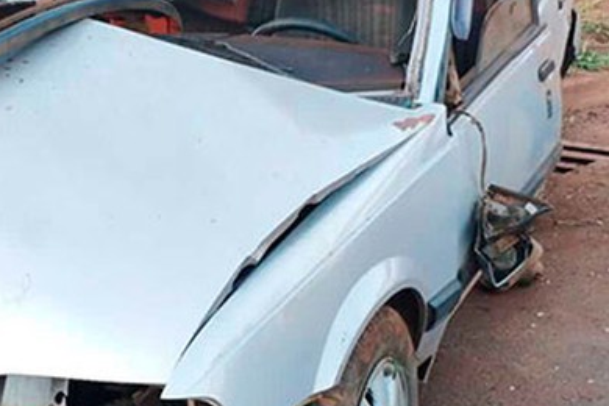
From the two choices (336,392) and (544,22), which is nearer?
(336,392)

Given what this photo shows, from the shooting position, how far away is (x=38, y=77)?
3.73 metres

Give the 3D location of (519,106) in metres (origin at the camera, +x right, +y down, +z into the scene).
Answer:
(0.75, -0.34, 4.87)

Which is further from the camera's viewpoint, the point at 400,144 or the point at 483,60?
the point at 483,60

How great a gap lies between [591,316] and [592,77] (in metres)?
3.07

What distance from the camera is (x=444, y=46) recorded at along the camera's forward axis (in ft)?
13.7

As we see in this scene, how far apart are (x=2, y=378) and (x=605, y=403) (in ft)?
7.60

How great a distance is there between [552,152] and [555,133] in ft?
0.25

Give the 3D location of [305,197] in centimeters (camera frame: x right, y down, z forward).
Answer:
(0, -1, 348)

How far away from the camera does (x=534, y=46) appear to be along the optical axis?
16.8ft

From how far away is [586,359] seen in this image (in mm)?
4932

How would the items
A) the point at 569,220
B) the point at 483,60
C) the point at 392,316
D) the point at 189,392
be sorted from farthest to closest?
1. the point at 569,220
2. the point at 483,60
3. the point at 392,316
4. the point at 189,392

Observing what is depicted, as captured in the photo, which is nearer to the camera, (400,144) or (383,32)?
(400,144)

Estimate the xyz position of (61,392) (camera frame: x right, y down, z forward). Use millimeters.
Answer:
(-537, 420, 3042)

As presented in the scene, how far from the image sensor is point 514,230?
4.37 m

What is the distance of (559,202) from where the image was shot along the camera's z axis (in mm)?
6403

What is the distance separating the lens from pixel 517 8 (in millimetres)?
5060

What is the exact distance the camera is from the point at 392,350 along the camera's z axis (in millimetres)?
3701

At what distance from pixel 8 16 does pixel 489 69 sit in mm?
1644

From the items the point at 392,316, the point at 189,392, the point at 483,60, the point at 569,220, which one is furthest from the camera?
the point at 569,220

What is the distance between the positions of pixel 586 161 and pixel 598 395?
8.06ft

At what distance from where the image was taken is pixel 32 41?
3.83 metres

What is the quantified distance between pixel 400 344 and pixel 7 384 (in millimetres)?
1157
